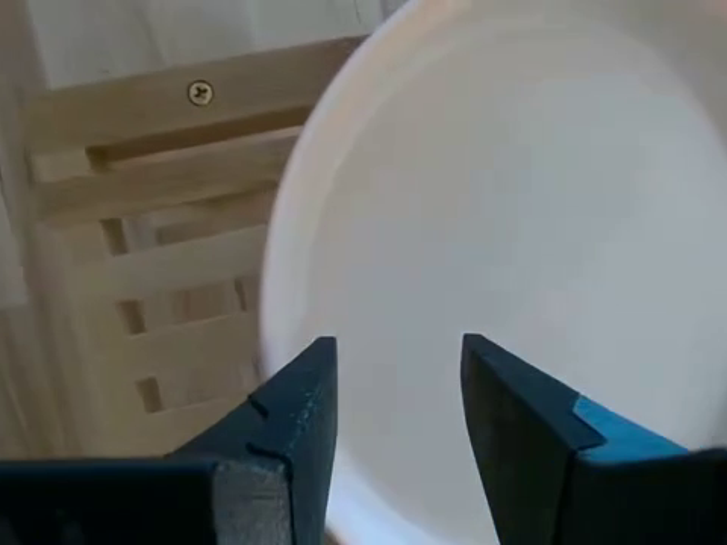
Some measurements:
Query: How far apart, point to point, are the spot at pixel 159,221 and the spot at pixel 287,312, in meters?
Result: 0.066 m.
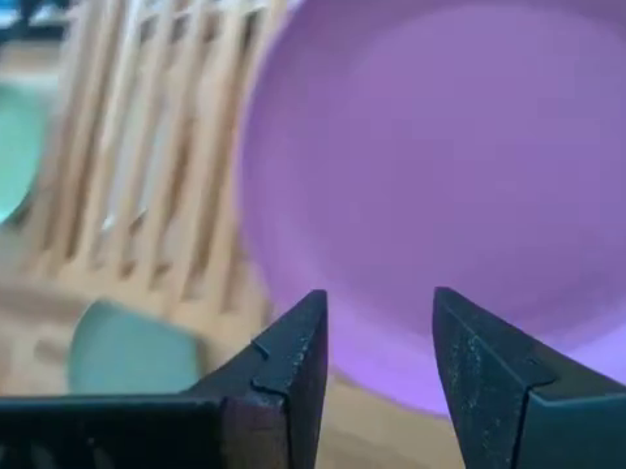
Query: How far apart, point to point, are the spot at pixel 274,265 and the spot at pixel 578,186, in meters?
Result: 0.127 m.
